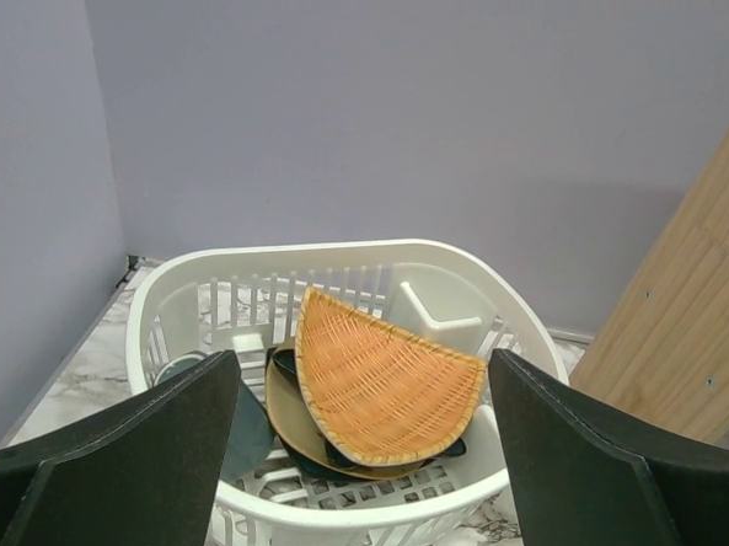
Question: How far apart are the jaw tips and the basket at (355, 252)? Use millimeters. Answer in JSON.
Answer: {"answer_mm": 435}

